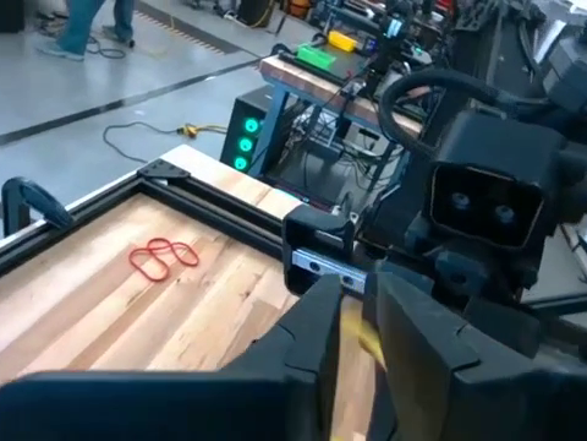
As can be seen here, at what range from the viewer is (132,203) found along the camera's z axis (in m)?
0.603

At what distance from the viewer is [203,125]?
9.502ft

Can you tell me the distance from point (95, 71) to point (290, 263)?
3352mm

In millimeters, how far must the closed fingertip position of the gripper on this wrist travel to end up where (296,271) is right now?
108

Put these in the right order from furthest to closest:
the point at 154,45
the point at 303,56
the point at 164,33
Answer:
the point at 164,33 > the point at 154,45 > the point at 303,56

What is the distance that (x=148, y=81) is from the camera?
125.94 inches

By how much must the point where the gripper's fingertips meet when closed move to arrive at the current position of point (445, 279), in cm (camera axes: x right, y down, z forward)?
(4.7, 0.6, 5.9)

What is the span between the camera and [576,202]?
0.149 meters

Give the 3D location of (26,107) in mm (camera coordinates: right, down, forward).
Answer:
(-1501, -639, 2356)

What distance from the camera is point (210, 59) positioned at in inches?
161.24

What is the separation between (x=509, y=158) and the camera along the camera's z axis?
0.142m

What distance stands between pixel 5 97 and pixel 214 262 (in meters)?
2.476

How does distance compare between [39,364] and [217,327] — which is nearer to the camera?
[39,364]

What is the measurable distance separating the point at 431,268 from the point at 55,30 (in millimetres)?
4094

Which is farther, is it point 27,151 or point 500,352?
point 27,151

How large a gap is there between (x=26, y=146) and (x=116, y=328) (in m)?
2.047

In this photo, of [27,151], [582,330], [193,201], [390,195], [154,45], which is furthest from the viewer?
[154,45]

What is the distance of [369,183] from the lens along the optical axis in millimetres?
2578

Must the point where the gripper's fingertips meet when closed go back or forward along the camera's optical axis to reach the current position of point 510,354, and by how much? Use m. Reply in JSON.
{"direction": "back", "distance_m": 0.048}

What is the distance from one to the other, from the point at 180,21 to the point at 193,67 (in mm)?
1541

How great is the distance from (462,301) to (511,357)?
0.115 meters

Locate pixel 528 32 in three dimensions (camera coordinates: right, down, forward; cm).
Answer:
(22.4, -17.9, 35.7)

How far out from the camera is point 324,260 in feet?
0.662

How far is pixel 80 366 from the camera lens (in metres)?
0.390

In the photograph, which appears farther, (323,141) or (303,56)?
(323,141)

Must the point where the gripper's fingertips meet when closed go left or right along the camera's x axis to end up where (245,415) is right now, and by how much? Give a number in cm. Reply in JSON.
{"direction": "left", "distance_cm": 2.4}

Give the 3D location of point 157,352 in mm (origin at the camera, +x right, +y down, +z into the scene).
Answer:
(-142, 138, 425)
